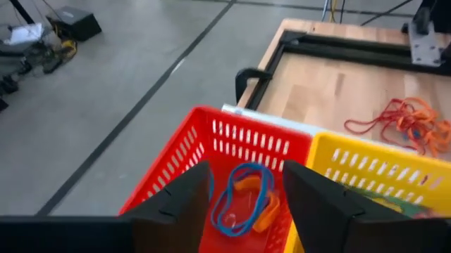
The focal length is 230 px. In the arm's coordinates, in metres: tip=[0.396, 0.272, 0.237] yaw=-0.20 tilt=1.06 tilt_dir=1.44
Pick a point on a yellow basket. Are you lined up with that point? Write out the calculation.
Yellow basket: pixel (406, 176)
Where the gripper would land if it went straight down: (255, 239)
Gap right in the picture: about 0.120 m
Gap up in the picture: about 0.028 m
Picture right, in the arm's axes = (cos(yaw), sin(yaw)) = (cos(-0.20), sin(-0.20)) = (0.980, -0.199)
Picture up, in the arm's axes = (-sin(yaw), cos(yaw)) = (0.199, 0.980)
Move = gap right * picture right + gap up * picture up = 0.120 * (0.980, -0.199) + 0.028 * (0.199, 0.980) = (0.123, 0.004) m
Goal = tip + move = (0.396, 0.272) + (0.123, 0.004) = (0.519, 0.276) m
Length of the move = sqrt(0.123^2 + 0.004^2) = 0.123 m
Lined up (within 0.02 m)? 0.123 >= 0.02, so no
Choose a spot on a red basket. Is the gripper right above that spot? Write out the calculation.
Red basket: pixel (220, 137)
Where the gripper would land if it went straight down: (255, 239)
Gap right in the picture: about -0.028 m
Gap up in the picture: about 0.087 m
Picture right, in the arm's axes = (cos(yaw), sin(yaw)) = (cos(-0.20), sin(-0.20)) = (0.980, -0.199)
Picture up, in the arm's axes = (-sin(yaw), cos(yaw)) = (0.199, 0.980)
Move = gap right * picture right + gap up * picture up = -0.028 * (0.980, -0.199) + 0.087 * (0.199, 0.980) = (-0.010, 0.091) m
Goal = tip + move = (0.396, 0.272) + (-0.010, 0.091) = (0.386, 0.363) m
Length of the move = sqrt((-0.010)^2 + 0.091^2) = 0.092 m
Lined up (within 0.02 m)? 0.092 >= 0.02, so no
